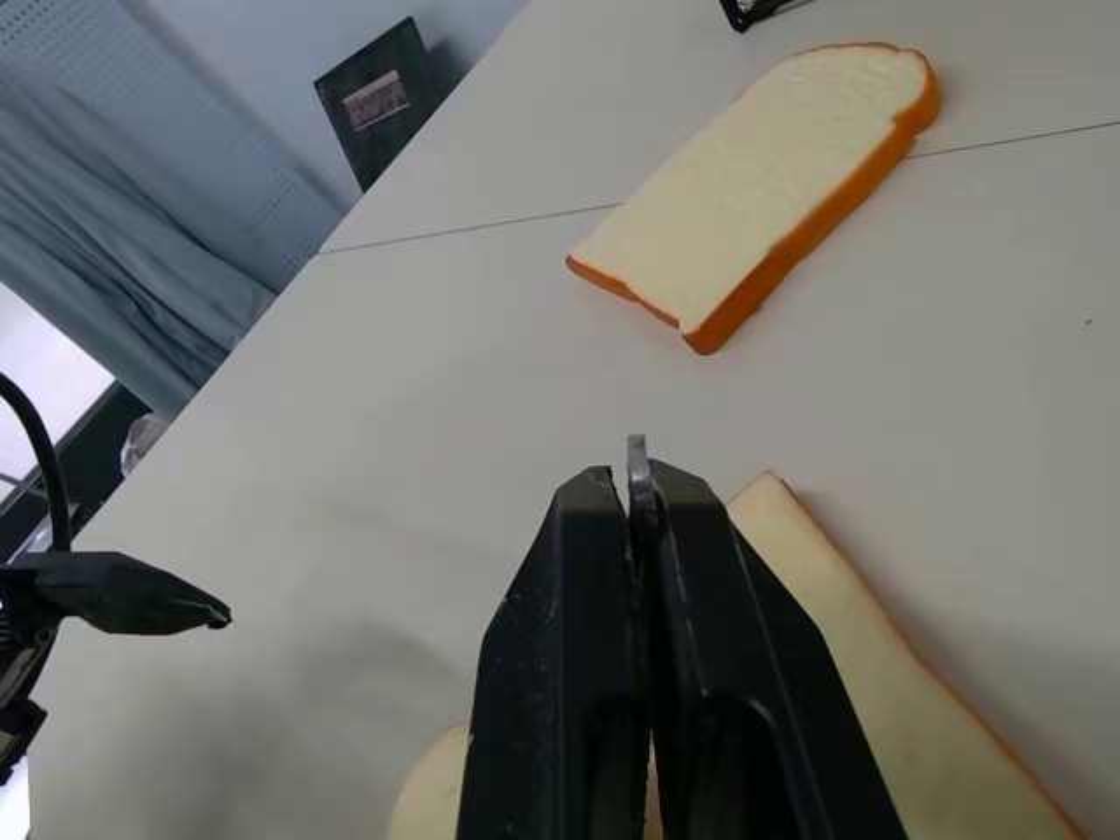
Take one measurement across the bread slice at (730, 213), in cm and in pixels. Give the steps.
Physical span ~ 13.4 cm
Opposite edges: (641, 303), (897, 47)
Span in pixels = sqrt((897 - 641)**2 + (303 - 47)**2) = 362 px
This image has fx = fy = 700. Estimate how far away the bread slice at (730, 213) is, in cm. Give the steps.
Distance = focal length * physical span / span in pixels = 700 * 13.4 / 362 = 25.9 cm
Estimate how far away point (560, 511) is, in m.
0.079
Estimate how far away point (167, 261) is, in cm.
124.4
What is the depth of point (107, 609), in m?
0.183
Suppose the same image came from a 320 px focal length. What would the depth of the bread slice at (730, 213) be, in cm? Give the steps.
Distance = focal length * physical span / span in pixels = 320 * 13.4 / 362 = 11.8 cm
